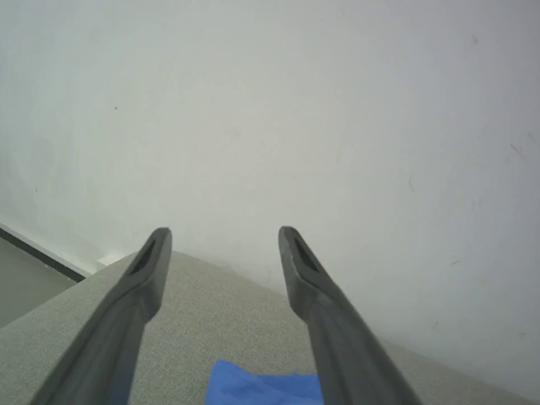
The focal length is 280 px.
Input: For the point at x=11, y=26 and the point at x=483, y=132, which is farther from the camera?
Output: the point at x=11, y=26
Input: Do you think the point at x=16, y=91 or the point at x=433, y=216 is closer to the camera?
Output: the point at x=433, y=216
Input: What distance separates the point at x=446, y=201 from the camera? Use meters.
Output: 0.491 meters
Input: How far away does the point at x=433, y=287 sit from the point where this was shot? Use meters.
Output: 0.531 meters
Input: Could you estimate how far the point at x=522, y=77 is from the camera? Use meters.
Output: 0.424 meters
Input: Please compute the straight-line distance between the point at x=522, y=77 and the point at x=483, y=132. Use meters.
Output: 0.089 meters
